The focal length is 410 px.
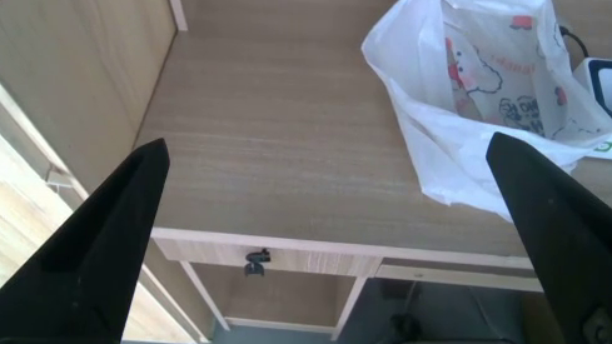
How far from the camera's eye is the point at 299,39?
23.97 inches

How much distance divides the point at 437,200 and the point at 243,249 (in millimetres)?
223

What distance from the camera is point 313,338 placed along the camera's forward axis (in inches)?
40.34

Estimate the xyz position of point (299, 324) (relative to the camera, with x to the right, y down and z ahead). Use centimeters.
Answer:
(-1.6, 34.4, 94.7)

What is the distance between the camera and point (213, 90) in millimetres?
545

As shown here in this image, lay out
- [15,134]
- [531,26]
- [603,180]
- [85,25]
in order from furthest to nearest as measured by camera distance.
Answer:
[531,26]
[603,180]
[85,25]
[15,134]

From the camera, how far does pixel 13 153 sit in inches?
11.97

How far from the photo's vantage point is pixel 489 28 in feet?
1.907

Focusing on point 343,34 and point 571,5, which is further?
point 571,5

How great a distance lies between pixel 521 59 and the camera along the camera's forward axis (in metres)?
0.572

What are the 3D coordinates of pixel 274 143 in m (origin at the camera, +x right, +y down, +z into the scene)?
(-0.039, -0.034, 0.502)

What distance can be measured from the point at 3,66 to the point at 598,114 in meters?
0.537

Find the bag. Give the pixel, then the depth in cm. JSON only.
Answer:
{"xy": [476, 73], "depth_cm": 57.3}

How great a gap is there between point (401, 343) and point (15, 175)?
0.928 meters

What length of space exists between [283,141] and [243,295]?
0.570m

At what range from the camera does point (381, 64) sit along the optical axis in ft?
1.652

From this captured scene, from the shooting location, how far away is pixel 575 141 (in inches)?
16.31

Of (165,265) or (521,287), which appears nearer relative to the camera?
(521,287)
